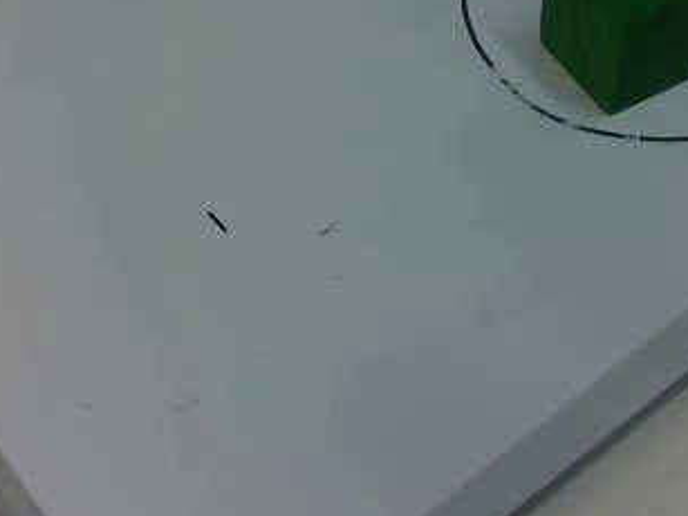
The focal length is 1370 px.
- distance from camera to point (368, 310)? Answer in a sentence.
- By my estimate, point (368, 310) is 474 millimetres from the camera.
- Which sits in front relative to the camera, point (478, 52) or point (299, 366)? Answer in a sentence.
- Of point (478, 52) and point (299, 366), nearest the camera position is point (299, 366).
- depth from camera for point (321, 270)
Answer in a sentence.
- The camera is separated from point (321, 270) by 487 millimetres.
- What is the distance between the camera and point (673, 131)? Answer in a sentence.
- By my estimate, point (673, 131) is 516 millimetres from the camera.
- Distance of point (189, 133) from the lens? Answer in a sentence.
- Looking through the camera, point (189, 133) is about 533 millimetres away.
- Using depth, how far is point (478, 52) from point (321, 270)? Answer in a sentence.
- The 3D distance between point (478, 52) and point (321, 270) comes to 124 millimetres.
